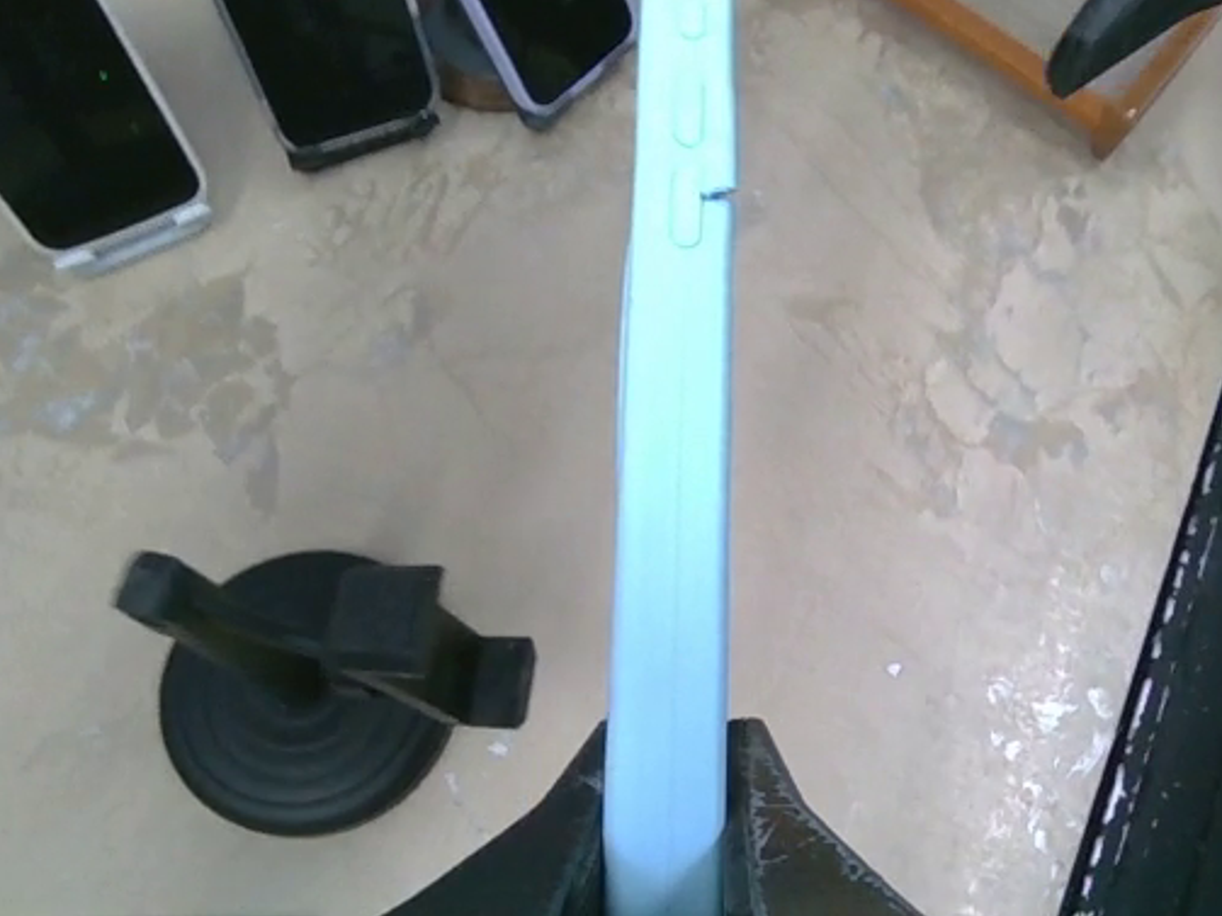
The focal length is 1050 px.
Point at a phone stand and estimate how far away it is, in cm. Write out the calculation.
Location: (283, 700)
Edges: (325, 552), (325, 832)
Span in the image = 832 - 552 = 280 px
True span ~ 10.9 cm
Depth = focal length * true span / span in the image = 1050 * 10.9 / 280 = 40.9 cm
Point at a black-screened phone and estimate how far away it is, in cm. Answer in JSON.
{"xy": [6, 44], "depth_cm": 37.4}
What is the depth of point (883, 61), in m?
0.538
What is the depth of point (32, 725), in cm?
39.9
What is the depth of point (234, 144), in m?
0.484
